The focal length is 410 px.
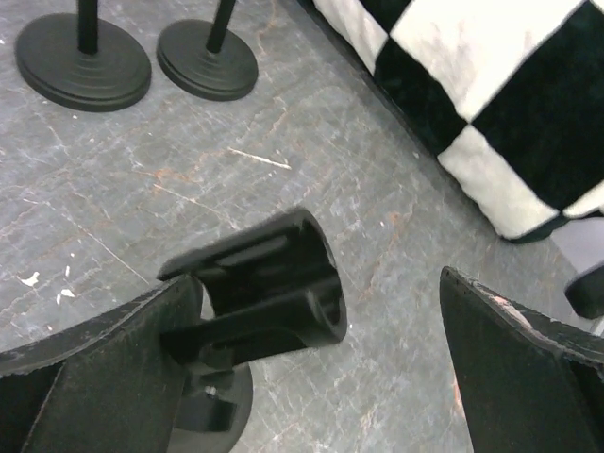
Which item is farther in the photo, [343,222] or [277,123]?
[277,123]

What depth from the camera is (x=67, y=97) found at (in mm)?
366

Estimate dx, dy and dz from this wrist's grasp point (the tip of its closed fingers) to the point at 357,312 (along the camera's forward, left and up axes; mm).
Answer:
(242, -47, -64)

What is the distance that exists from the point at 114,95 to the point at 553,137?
43.8 centimetres

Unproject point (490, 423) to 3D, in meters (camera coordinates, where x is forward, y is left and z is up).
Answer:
(0.101, -0.048, -0.051)

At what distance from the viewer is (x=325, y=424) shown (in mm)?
331

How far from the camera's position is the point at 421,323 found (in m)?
0.418

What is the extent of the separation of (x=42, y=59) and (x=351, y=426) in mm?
412

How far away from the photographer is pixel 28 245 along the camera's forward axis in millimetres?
308

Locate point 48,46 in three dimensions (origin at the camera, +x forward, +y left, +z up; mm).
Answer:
(374, 225, 160)

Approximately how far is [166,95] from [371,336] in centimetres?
31.6

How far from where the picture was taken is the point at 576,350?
73 millimetres

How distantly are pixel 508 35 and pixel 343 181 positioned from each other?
22.7cm

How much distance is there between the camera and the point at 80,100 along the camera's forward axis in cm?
37.0

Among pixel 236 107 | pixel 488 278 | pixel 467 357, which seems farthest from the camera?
pixel 488 278

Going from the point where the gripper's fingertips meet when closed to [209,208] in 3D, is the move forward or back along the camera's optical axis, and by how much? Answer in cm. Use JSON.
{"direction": "forward", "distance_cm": 23.4}

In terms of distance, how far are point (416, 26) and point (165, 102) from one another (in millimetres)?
291

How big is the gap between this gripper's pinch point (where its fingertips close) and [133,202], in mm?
259

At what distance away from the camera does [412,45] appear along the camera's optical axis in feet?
1.553

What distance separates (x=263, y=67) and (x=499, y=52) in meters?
0.270

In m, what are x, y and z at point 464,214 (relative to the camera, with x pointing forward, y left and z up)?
(0.532, -0.217, 0.016)

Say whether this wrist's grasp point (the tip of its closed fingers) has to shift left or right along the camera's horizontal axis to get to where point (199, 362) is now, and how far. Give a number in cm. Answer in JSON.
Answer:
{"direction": "left", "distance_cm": 3.7}

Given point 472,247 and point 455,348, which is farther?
point 472,247

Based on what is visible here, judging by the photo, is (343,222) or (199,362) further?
(343,222)

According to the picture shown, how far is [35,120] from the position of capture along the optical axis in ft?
1.169

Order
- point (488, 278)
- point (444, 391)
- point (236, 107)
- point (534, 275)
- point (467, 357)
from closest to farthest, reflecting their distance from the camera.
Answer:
1. point (467, 357)
2. point (444, 391)
3. point (236, 107)
4. point (488, 278)
5. point (534, 275)

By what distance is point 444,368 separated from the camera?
0.403 meters
